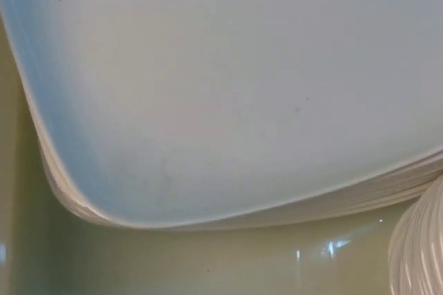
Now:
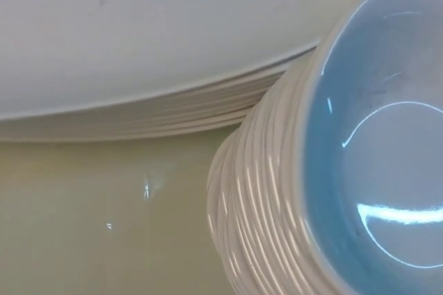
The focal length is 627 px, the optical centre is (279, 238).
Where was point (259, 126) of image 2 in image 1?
[442, 206]
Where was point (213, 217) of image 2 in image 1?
[395, 288]
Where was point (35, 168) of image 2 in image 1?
[237, 249]
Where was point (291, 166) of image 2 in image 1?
out of view
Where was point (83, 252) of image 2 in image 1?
out of view
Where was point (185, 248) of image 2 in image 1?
out of view
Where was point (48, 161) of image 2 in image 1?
[247, 243]
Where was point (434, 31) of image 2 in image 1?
out of view
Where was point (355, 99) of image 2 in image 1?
out of view
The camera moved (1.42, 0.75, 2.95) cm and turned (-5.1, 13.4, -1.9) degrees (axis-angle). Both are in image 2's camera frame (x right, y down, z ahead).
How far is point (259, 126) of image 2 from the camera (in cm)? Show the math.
In image 1: (442, 206)
Lens distortion: small
Corrected for the turn = (442, 206) rotated by (5.1, -13.4, 1.9) degrees = (294, 154)
Parallax in x = 294 − 259 = 35 px
Pixels from centre = 294 − 279 = 15 px
Depth = (focal length × move right − pixels from centre × move ahead) / parallax = (627 × 1.42 − 15 × 2.95) / 35 = (890.34 − 44.25) / 35 = 846.09 / 35 = 24.2 cm
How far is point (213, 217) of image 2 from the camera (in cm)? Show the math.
In image 1: (395, 288)
Lens distortion: small
Corrected for the turn = (395, 288) rotated by (5.1, -13.4, 1.9) degrees = (246, 233)
Parallax in x = 246 − 213 = 33 px
Pixels from centre = 246 − 279 = -33 px
Depth = (focal length × move right − pixels from centre × move ahead) / parallax = (627 × 1.42 − (-33) × 2.95) / 33 = (890.34 − (-97.35)) / 33 = 987.69 / 33 = 29.9 cm
